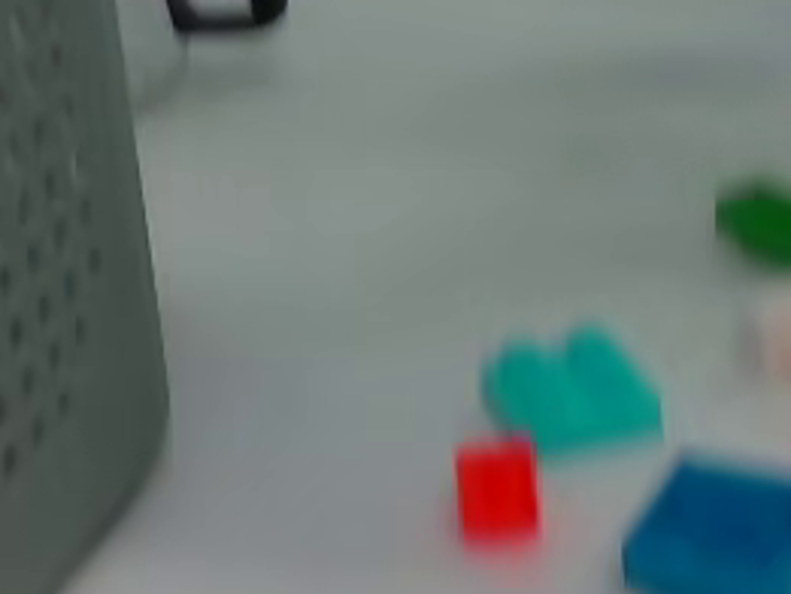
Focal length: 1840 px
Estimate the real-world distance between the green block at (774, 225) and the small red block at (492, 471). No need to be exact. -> Approx. 5 inches
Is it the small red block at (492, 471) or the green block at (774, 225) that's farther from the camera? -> The green block
